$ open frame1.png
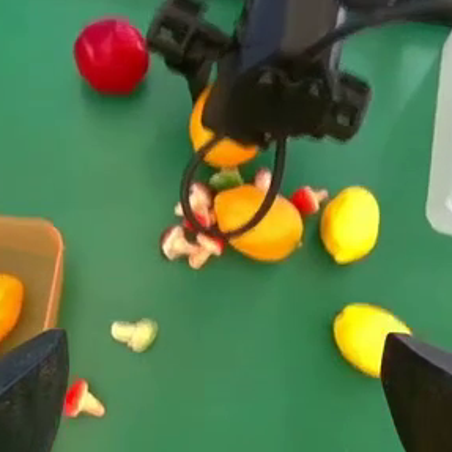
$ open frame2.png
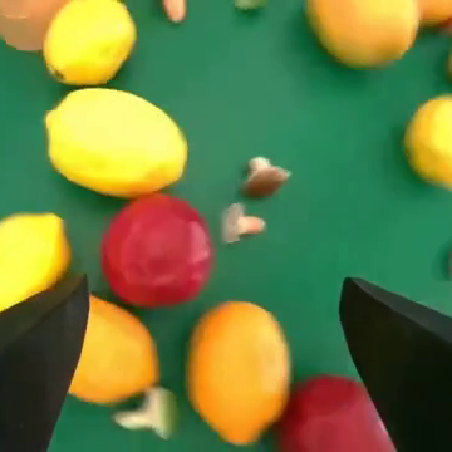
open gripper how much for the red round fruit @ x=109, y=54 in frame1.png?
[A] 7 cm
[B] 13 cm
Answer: A
